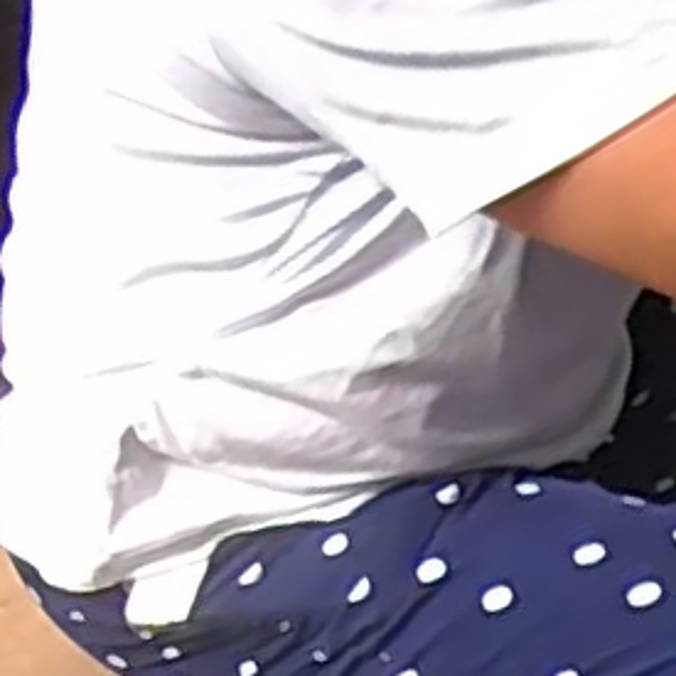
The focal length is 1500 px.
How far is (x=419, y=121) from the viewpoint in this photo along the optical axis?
0.566m

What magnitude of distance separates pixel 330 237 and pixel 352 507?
0.148 m

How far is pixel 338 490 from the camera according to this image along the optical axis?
2.436 feet

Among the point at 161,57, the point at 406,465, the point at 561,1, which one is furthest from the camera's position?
the point at 406,465

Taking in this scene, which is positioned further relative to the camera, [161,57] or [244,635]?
[244,635]

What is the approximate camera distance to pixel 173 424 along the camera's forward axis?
0.731m

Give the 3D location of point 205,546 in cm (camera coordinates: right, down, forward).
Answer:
(-6.7, 10.6, 75.7)

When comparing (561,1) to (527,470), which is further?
(527,470)

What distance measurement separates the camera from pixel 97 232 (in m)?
0.731

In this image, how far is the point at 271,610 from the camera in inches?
28.59

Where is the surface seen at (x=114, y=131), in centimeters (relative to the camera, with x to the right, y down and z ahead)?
(-10.1, -9.3, 68.6)

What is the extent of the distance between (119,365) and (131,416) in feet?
0.086

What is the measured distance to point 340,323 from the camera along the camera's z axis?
0.689 metres

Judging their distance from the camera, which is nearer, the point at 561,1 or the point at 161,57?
the point at 561,1

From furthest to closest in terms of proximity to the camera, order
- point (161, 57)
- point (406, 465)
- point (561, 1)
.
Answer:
point (406, 465) → point (161, 57) → point (561, 1)

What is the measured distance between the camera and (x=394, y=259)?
0.674 meters

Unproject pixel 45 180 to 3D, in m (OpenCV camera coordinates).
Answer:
(-0.151, -0.081, 0.778)

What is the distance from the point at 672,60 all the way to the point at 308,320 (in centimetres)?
22.1

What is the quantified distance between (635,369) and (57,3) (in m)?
0.390

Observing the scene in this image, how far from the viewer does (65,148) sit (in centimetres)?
75.2

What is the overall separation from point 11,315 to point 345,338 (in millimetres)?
223

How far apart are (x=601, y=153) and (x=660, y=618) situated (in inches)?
8.67

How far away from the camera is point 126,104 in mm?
670
